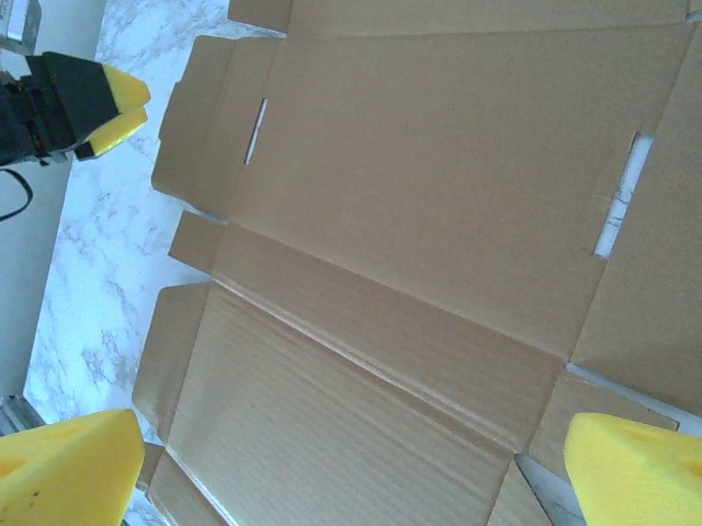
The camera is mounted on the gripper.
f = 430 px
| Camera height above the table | 0.223 m. |
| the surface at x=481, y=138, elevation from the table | 0.000 m. |
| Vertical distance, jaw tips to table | 0.145 m. |
